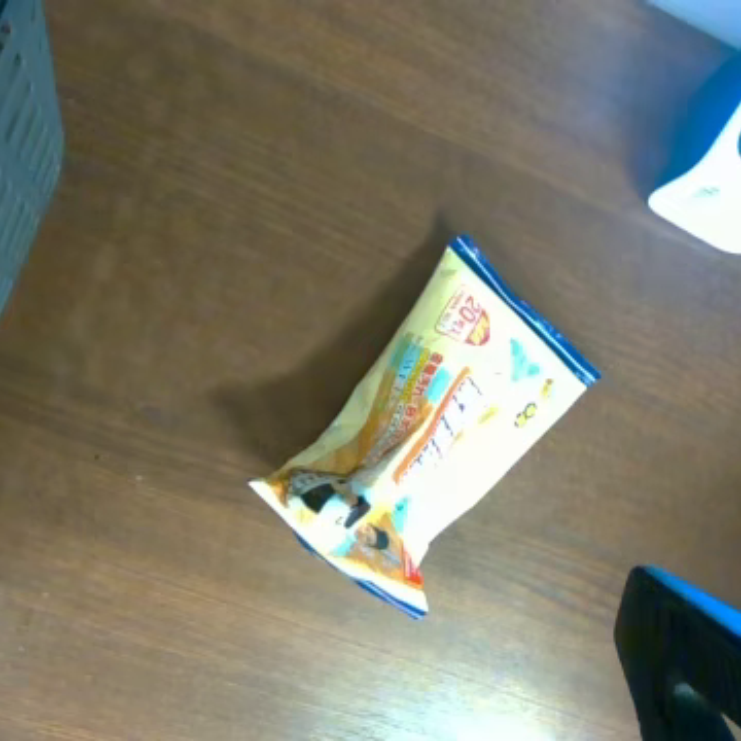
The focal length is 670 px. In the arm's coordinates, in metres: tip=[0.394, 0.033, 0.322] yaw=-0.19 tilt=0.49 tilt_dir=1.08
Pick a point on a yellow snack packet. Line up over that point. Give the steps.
Yellow snack packet: at (478, 377)
Going straight down, the gripper lands at: (210, 430)
Error right in the picture ~ 0.163 m
Error up in the picture ~ 0.035 m
Picture right, in the arm's axes = (cos(yaw), sin(yaw)) = (cos(-0.19), sin(-0.19)) = (0.982, -0.189)
Picture up, in the arm's axes = (-sin(yaw), cos(yaw)) = (0.189, 0.982)
Move = error right * picture right + error up * picture up = 0.163 * (0.982, -0.189) + 0.035 * (0.189, 0.982) = (0.167, 0.004) m
Goal = tip + move = (0.394, 0.033) + (0.167, 0.004) = (0.561, 0.037) m
Length of the move = sqrt(0.167**2 + 0.004**2) = 0.167 m
Already lined up (within 0.02 m)? 0.167 >= 0.02, so no
